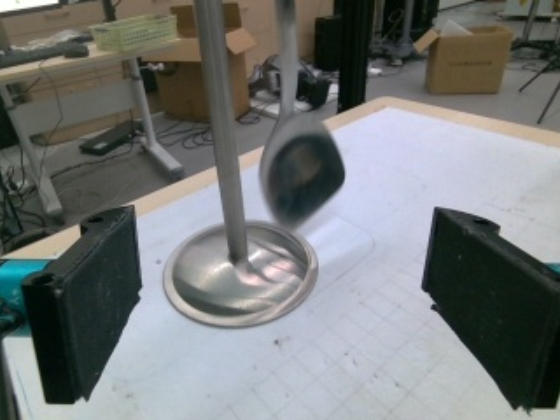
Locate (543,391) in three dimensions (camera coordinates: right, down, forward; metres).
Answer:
(0.046, 0.032, 0.071)

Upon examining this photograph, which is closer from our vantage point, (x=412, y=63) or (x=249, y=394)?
(x=249, y=394)

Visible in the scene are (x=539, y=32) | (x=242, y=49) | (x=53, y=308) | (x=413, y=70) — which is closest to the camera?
(x=53, y=308)

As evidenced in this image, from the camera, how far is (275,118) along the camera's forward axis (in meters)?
2.399

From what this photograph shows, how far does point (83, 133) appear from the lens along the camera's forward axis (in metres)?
2.300

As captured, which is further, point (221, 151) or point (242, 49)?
point (242, 49)

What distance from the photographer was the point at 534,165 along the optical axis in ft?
1.679

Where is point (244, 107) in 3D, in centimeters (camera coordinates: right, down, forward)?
(-23.9, -66.9, 247.5)

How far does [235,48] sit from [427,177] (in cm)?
186.5

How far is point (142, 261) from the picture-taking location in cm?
38.2

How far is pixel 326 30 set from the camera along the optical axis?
295.1 cm

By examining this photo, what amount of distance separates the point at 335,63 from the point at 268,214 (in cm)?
296.0

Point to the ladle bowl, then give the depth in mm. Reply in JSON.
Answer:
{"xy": [301, 175], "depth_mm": 277}

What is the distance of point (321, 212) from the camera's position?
1.451ft

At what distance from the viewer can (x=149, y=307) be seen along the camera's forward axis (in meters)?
0.331

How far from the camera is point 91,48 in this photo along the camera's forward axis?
1.439 meters

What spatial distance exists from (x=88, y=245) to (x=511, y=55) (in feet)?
12.587

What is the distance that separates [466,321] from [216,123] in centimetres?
22.9
